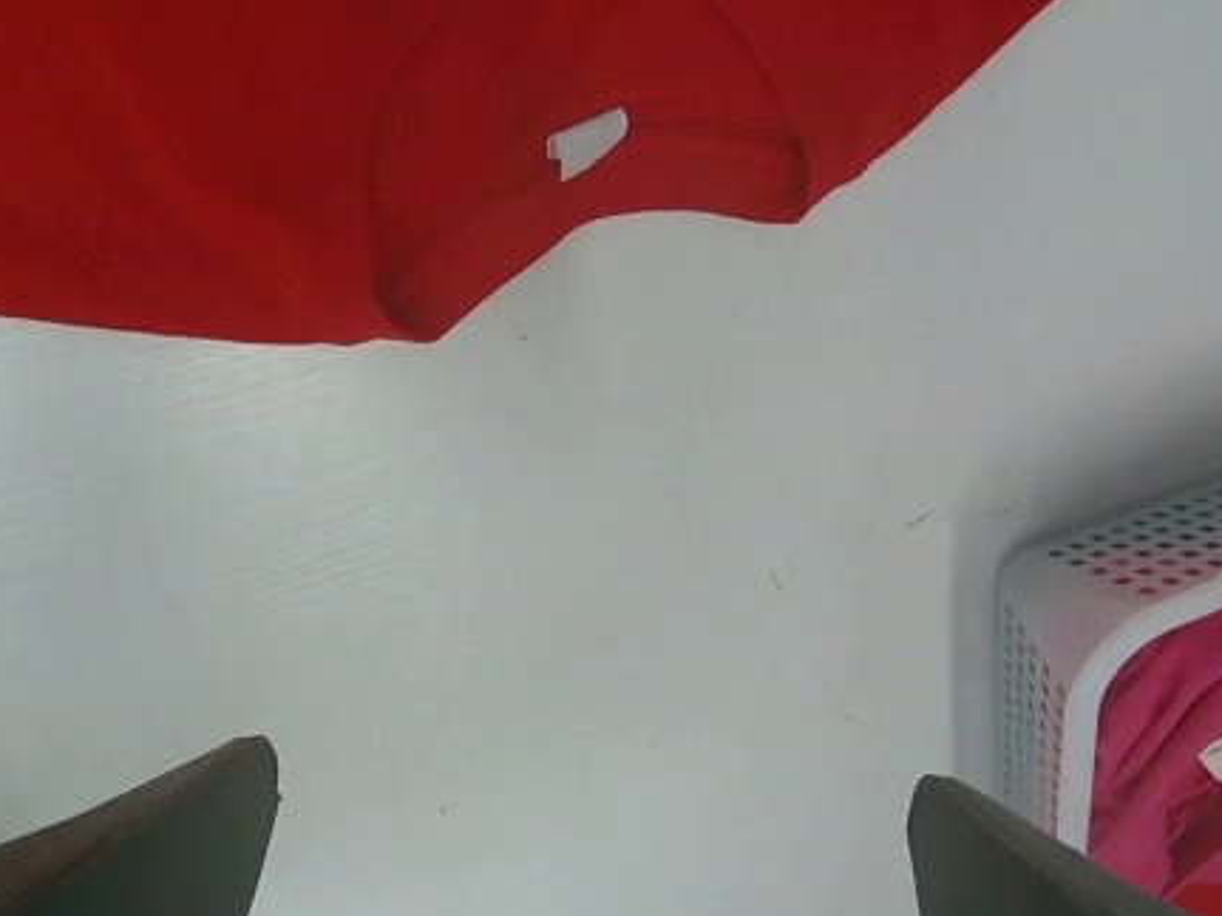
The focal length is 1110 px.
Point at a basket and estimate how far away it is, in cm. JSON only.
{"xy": [1090, 594], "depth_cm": 41.0}
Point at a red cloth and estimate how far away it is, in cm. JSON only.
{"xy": [197, 112], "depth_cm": 31.6}
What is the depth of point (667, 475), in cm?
44.8
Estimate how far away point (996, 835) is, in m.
0.116
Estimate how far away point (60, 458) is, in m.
0.364
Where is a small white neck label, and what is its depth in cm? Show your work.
Pixel: (579, 143)
Endpoints: (553, 161), (627, 124)
Size in pixels = √((627 − 553)² + (161 − 124)²) = 83 px
Physical size ≈ 2.6 cm
Distance = focal length × physical size ÷ size in pixels = 1110 × 2.6 ÷ 83 = 34.8 cm
